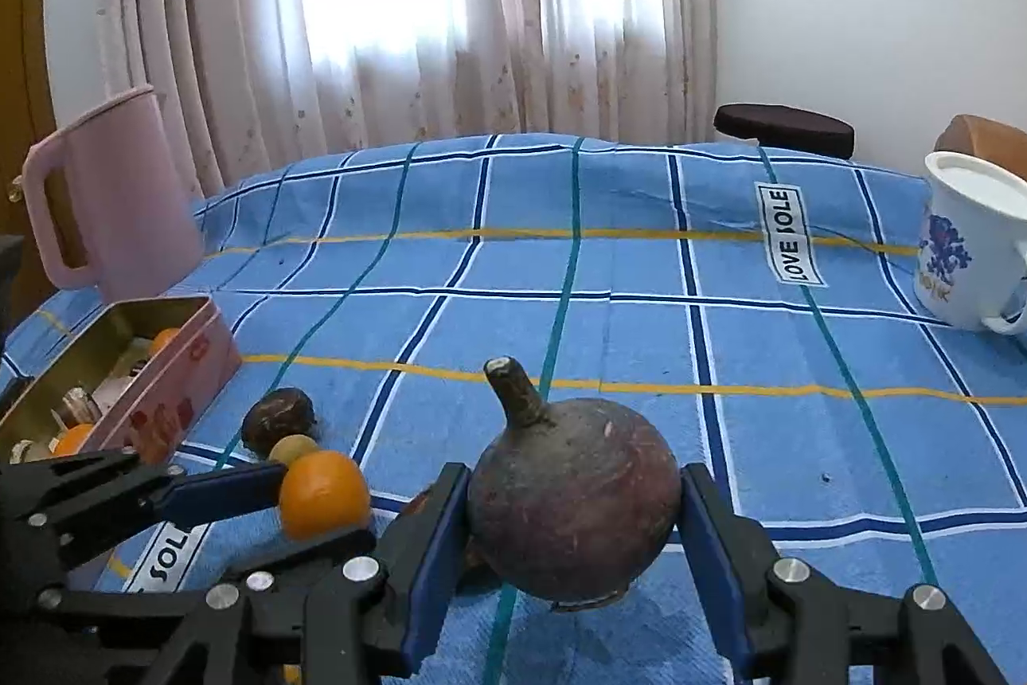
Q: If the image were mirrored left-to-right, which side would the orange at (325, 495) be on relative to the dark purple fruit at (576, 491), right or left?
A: right
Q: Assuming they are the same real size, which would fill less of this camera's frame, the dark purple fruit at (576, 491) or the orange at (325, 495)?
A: the orange
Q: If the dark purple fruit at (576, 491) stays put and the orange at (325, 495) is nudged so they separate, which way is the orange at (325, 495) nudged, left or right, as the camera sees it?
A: left
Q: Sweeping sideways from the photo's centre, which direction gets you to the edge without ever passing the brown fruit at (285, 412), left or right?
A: right
